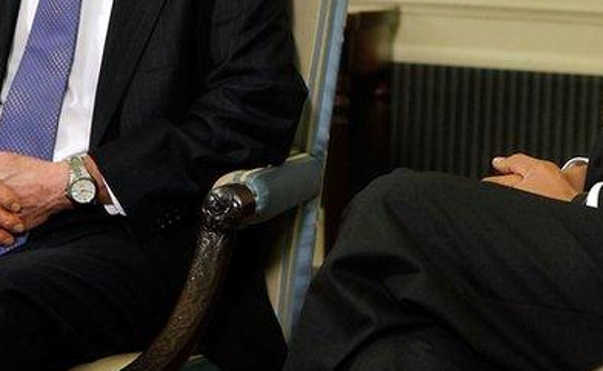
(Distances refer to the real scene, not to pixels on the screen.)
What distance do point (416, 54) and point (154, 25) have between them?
5.72 ft

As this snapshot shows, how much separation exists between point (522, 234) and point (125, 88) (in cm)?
89

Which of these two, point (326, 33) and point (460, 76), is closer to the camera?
point (326, 33)

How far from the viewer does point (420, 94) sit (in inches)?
169

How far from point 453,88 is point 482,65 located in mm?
91

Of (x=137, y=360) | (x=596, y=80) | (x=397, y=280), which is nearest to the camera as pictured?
(x=397, y=280)

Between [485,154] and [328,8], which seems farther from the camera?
[485,154]

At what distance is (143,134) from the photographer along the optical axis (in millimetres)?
2546

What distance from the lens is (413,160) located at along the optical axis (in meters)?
4.35

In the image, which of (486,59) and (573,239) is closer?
(573,239)

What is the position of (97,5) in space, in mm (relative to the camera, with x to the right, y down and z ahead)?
(-310, -275, 2709)

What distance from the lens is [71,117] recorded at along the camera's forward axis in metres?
2.68

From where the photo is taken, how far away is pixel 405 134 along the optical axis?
14.1 ft

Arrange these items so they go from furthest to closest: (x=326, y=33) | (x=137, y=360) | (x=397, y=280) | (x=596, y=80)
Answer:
(x=596, y=80) > (x=326, y=33) > (x=137, y=360) > (x=397, y=280)

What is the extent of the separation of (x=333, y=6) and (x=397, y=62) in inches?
62.0

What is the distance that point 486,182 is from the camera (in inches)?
78.3

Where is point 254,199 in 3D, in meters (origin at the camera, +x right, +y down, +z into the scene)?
(-0.06, 0.02, 2.43)

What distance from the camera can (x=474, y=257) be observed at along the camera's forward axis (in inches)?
74.8

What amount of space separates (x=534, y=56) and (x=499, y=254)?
2354 mm

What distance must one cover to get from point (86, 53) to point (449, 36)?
5.71 feet

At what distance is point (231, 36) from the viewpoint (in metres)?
2.64

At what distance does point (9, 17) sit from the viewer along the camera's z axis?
2703mm

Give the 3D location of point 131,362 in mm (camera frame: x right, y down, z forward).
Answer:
(-220, 230, 2344)
